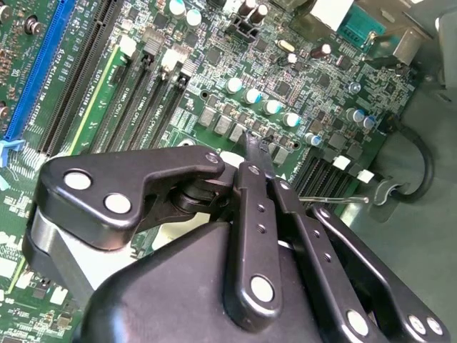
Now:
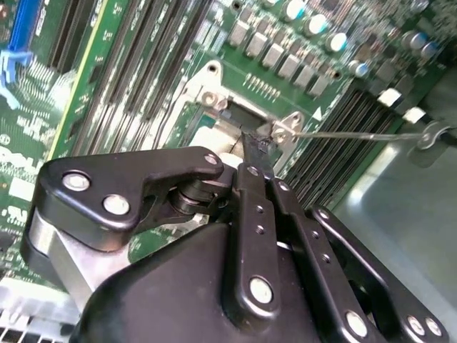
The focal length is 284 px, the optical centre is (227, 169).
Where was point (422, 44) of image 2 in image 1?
[362, 118]
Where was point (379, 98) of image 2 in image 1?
[333, 164]
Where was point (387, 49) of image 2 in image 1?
[335, 122]
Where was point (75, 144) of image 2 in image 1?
hidden
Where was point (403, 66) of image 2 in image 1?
[350, 135]
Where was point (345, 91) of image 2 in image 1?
[305, 159]
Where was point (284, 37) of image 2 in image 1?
[247, 117]
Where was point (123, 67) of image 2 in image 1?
[107, 148]
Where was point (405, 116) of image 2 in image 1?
[358, 177]
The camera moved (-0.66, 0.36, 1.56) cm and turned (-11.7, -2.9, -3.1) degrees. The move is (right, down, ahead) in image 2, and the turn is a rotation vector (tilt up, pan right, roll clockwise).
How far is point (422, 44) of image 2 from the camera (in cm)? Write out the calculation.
Match in image 1: (362, 118)
Lens distortion: small
Corrected for the turn = (362, 118) rotated by (11.7, 2.9, 3.1) degrees = (393, 61)
Disparity in x = 393 - 422 = -29 px
Pixels from centre = 393 - 227 = 166 px
Depth = (focal length * move right - pixels from centre * move ahead) / disparity = (284 * (-0.66) - 166 * 1.56) / (-29) = (-187.44 - 258.96) / (-29) = -446.4 / (-29) = 15.4 cm
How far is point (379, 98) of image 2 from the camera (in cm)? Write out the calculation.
Match in image 1: (333, 164)
Lens distortion: small
Corrected for the turn = (333, 164) rotated by (11.7, 2.9, 3.1) degrees = (354, 111)
Disparity in x = 354 - 379 = -25 px
Pixels from centre = 354 - 227 = 127 px
Depth = (focal length * move right - pixels from centre * move ahead) / disparity = (284 * (-0.66) - 127 * 1.56) / (-25) = (-187.44 - 198.12) / (-25) = -385.56 / (-25) = 15.4 cm
